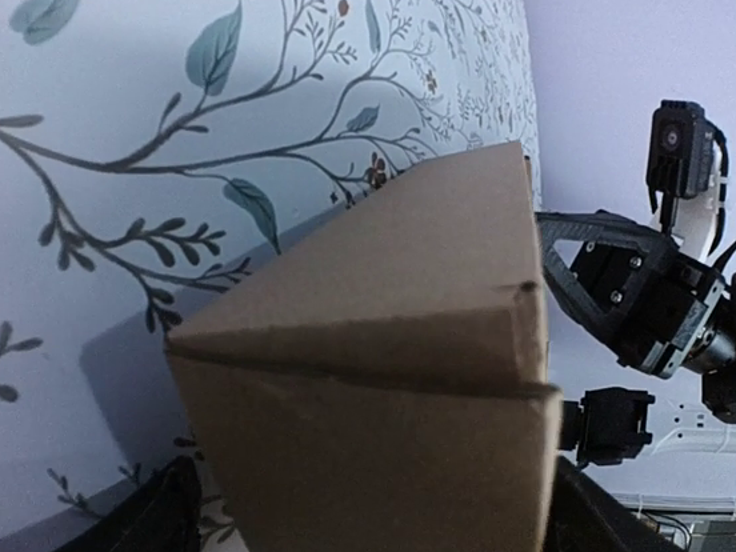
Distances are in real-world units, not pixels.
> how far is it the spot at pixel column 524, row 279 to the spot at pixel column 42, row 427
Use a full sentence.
As the crow flies, the spot at pixel column 524, row 279 to the spot at pixel column 42, row 427 is 87 mm.
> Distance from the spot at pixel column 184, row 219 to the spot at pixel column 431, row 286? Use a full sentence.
In the real scene, the spot at pixel column 431, row 286 and the spot at pixel column 184, row 219 are separated by 61 mm, point to point.
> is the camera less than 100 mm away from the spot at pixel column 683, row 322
no
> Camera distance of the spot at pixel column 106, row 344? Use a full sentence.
The spot at pixel column 106, row 344 is at a depth of 80 mm.
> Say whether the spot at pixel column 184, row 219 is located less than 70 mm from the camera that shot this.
no
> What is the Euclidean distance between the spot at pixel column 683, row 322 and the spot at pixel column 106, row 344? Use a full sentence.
A string stretched from the spot at pixel column 683, row 322 to the spot at pixel column 106, row 344 would measure 245 mm.
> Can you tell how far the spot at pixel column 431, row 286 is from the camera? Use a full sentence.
From where the picture was taken, the spot at pixel column 431, row 286 is about 68 mm away.
